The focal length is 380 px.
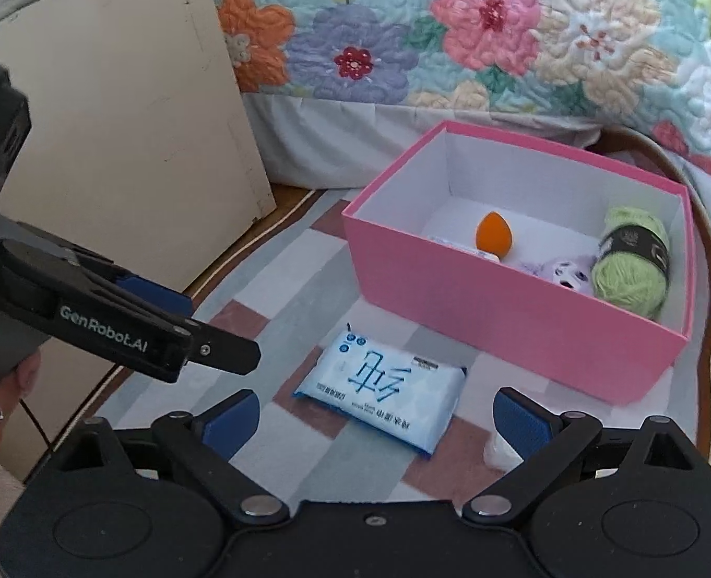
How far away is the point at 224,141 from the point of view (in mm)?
428

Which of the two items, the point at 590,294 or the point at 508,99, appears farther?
the point at 508,99

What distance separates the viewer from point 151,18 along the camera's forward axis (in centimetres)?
28.2

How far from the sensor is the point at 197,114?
0.384 meters

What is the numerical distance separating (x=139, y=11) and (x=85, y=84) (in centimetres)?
9.2

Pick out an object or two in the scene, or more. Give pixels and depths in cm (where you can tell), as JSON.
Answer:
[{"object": "floral quilt", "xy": [482, 22], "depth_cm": 36.2}, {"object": "pink box", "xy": [508, 309], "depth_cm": 27.0}, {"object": "beige panel", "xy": [116, 152], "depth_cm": 31.9}, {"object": "clear packet", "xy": [497, 452]}, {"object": "wipes pack", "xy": [382, 395], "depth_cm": 29.6}]

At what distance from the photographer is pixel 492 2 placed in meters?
0.335

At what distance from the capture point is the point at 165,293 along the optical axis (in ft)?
0.744

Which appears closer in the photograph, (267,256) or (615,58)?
(615,58)

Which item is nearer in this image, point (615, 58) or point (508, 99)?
point (615, 58)

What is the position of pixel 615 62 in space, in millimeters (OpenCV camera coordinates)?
(239, -218, 258)

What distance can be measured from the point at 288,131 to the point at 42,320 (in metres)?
0.469

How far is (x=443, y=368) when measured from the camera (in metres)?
0.304

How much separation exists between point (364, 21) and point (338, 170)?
209 millimetres

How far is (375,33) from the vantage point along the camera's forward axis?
398 millimetres

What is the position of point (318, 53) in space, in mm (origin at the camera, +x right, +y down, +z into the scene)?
(-50, -297, 424)

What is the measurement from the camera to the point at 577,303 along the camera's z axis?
222 mm

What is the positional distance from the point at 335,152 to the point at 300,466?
0.395 metres
